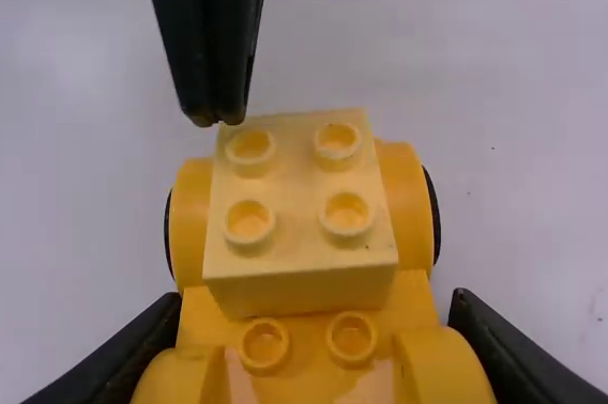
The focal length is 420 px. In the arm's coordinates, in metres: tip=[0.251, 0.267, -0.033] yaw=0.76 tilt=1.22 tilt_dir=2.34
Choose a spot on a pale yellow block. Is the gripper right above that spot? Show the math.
Pale yellow block: pixel (299, 269)
Spot straight below the gripper: (317, 315)
Gap right in the image ≈ -0.003 m
Gap up in the image ≈ -0.004 m
Image right, in the arm's axes = (cos(yaw), sin(yaw)) = (cos(0.76), sin(0.76)) = (0.725, 0.689)
Image up, in the arm's axes = (-sin(yaw), cos(yaw)) = (-0.689, 0.725)
Move = gap right * image right + gap up * image up = -0.003 * (0.725, 0.689) + (-0.004) * (-0.689, 0.725) = (0.001, -0.005) m
Goal = tip + move = (0.251, 0.267) + (0.001, -0.005) = (0.252, 0.262) m
Distance to move = sqrt(0.001^2 + (-0.005)^2) = 0.005 m
Lined up (within 0.02 m)? 0.005 < 0.02, so yes
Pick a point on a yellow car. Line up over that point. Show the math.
Yellow car: pixel (404, 297)
Spot straight below the gripper: (317, 315)
Gap right in the image ≈ 0.018 m
Gap up in the image ≈ -0.002 m
Image right, in the arm's axes = (cos(yaw), sin(yaw)) = (cos(0.76), sin(0.76)) = (0.725, 0.689)
Image up, in the arm's axes = (-sin(yaw), cos(yaw)) = (-0.689, 0.725)
Move = gap right * image right + gap up * image up = 0.018 * (0.725, 0.689) + (-0.002) * (-0.689, 0.725) = (0.014, 0.011) m
Goal = tip + move = (0.251, 0.267) + (0.014, 0.011) = (0.265, 0.278) m
Distance to move = sqrt(0.014^2 + 0.011^2) = 0.018 m
Already lined up (within 0.02 m)? 0.018 < 0.02, so yes
